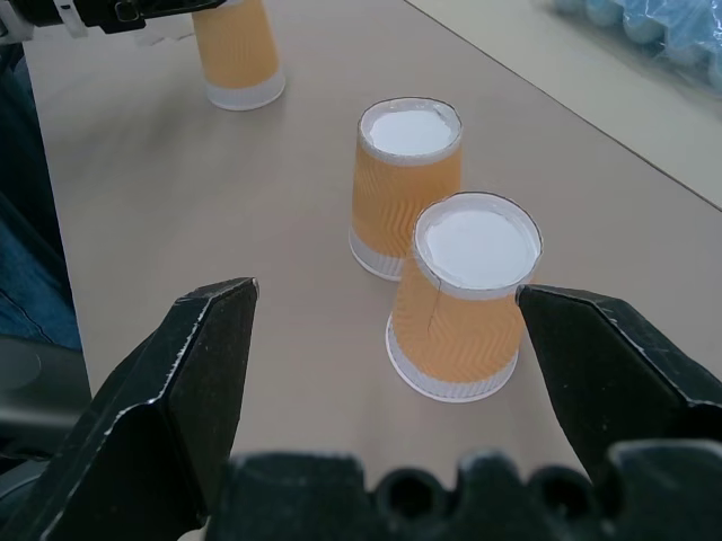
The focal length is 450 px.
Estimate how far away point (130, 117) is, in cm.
38.2
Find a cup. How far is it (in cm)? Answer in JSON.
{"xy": [455, 327], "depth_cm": 18.5}
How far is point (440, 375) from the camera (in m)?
0.212
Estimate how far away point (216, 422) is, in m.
0.070
